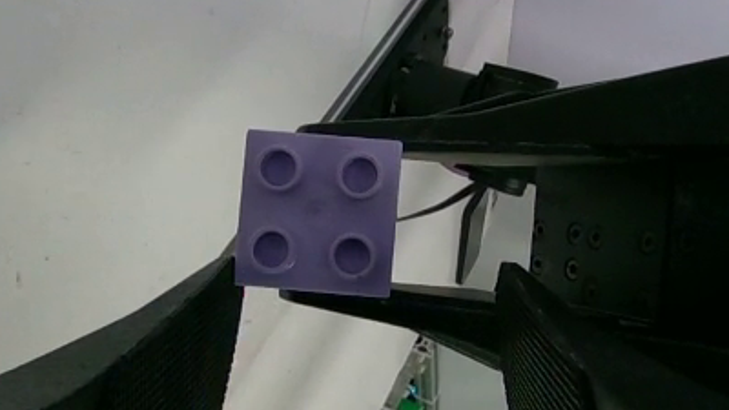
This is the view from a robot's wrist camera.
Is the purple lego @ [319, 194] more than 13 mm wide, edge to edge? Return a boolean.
true
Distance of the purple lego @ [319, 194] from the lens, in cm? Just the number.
14.1
